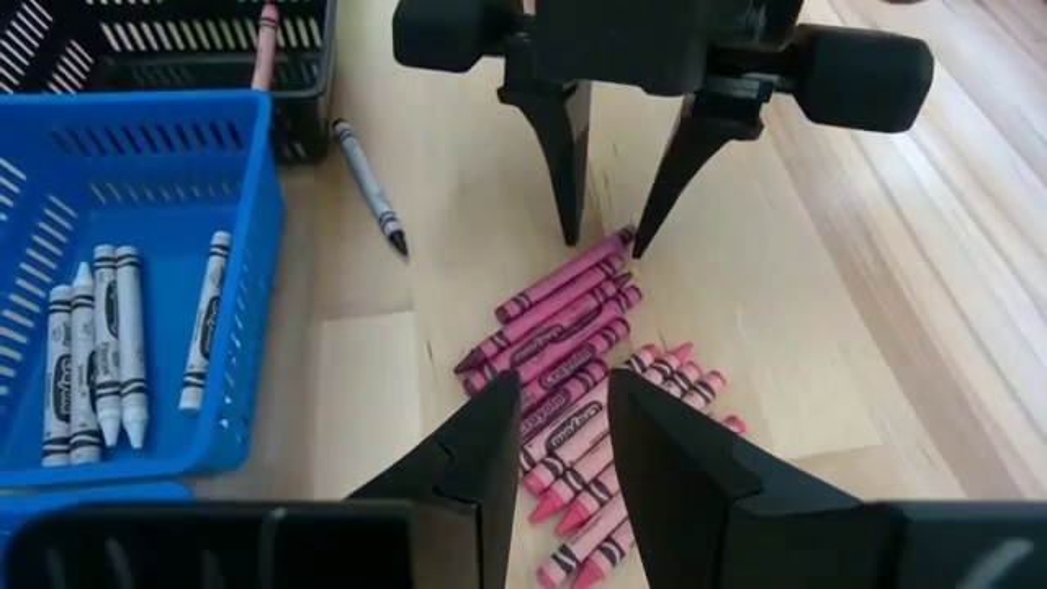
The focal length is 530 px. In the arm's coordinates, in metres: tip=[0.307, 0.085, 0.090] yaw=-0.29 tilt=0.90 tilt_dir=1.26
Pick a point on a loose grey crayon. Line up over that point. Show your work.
Loose grey crayon: pixel (368, 185)
Going straight down, the gripper lands at: (539, 486)
Gap right in the picture ≈ -0.082 m
Gap up in the picture ≈ 0.138 m
Picture right, in the arm's axes = (cos(yaw), sin(yaw)) = (cos(-0.29), sin(-0.29)) = (0.958, -0.286)
Picture up, in the arm's axes = (-sin(yaw), cos(yaw)) = (0.286, 0.958)
Move = gap right × picture right + gap up × picture up = -0.082 × (0.958, -0.286) + 0.138 × (0.286, 0.958) = (-0.039, 0.156) m
New position = tip + move = (0.307, 0.085) + (-0.039, 0.156) = (0.268, 0.241) m
Length of the move = √((-0.039)² + 0.156²) = 0.161 m
Lined up already (within 0.02 m)? 0.161 ≥ 0.02, so no
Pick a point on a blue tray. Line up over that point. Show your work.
Blue tray: pixel (148, 121)
Going straight down, the gripper lands at: (539, 486)
Gap right in the picture ≈ -0.163 m
Gap up in the picture ≈ 0.132 m
Picture right, in the arm's axes = (cos(yaw), sin(yaw)) = (cos(-0.29), sin(-0.29)) = (0.958, -0.286)
Picture up, in the arm's axes = (-sin(yaw), cos(yaw)) = (0.286, 0.958)
Move = gap right × picture right + gap up × picture up = -0.163 × (0.958, -0.286) + 0.132 × (0.286, 0.958) = (-0.118, 0.173) m
New position = tip + move = (0.307, 0.085) + (-0.118, 0.173) = (0.189, 0.258) m
Length of the move = √((-0.118)² + 0.173²) = 0.209 m
Lined up already (within 0.02 m)? 0.209 ≥ 0.02, so no
